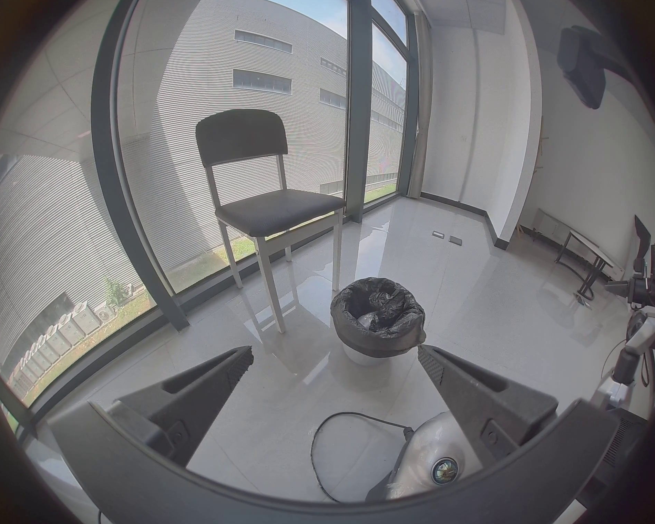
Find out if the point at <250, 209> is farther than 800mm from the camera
No
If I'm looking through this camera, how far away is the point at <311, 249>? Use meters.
Approximately 1.18m.
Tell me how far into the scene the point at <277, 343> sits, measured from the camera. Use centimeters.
Approximately 63cm.
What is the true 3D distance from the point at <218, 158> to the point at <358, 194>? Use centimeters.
It comes to 114cm.
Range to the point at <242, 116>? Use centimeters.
Close to 53cm.
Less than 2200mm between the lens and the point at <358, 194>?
Yes
